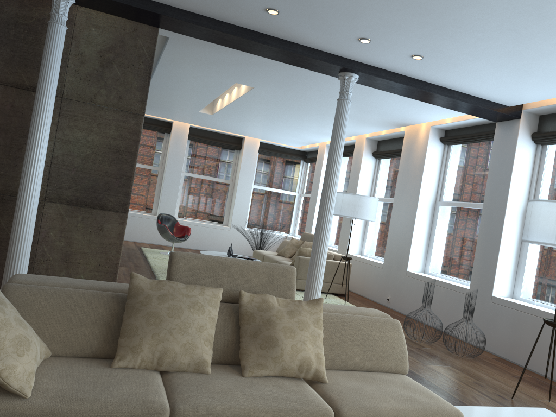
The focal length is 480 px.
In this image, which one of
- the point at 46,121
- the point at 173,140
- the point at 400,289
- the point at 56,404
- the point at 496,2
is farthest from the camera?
the point at 173,140

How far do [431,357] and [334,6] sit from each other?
3.65m

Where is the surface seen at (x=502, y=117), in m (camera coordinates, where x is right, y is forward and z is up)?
(2.82, 6.04, 1.14)

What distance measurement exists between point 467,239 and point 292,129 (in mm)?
4390

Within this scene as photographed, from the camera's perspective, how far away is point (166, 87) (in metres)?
7.99

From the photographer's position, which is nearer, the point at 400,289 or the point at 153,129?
the point at 400,289

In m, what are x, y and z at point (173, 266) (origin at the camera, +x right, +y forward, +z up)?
(-0.59, 2.72, -0.33)

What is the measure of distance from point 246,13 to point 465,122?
4.03 meters

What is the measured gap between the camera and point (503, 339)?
224 inches

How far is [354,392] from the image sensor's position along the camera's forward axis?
8.31 feet

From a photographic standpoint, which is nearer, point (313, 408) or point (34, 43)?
point (313, 408)

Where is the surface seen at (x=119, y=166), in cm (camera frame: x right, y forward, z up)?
(-159, 482, 42)

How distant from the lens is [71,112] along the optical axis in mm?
4647

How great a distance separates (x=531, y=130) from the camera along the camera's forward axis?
6023 millimetres

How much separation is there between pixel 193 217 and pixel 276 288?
954 centimetres

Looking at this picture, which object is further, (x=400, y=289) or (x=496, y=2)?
(x=400, y=289)

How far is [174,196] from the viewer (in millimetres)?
11699

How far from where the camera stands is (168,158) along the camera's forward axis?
11.6m

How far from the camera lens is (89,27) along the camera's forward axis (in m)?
4.66

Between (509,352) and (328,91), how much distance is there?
395 centimetres

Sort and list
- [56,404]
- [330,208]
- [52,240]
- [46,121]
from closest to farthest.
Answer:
1. [56,404]
2. [46,121]
3. [52,240]
4. [330,208]

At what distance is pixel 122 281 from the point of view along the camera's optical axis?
6.47m

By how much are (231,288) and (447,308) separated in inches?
186
